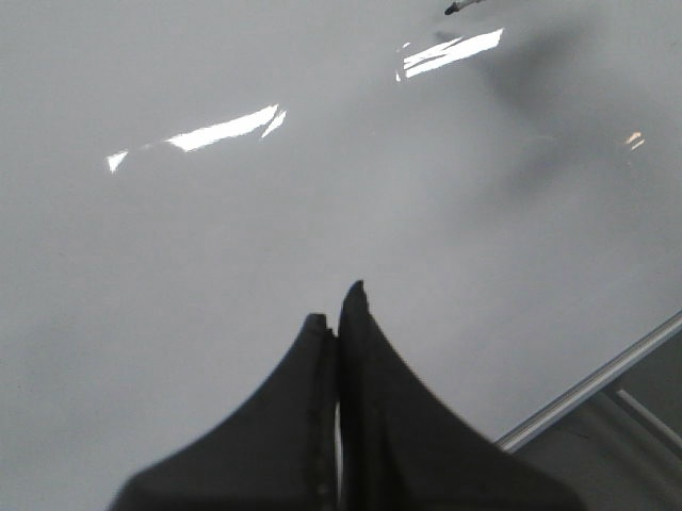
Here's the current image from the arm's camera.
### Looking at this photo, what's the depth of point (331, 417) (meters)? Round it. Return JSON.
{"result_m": 0.09}

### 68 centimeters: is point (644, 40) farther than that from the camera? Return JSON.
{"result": false}

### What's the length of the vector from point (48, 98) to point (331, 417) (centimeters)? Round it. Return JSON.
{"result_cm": 27}

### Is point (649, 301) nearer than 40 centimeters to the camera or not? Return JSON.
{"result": false}

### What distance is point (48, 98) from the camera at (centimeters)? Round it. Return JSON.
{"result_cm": 28}

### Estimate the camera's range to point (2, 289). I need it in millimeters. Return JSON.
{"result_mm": 279}

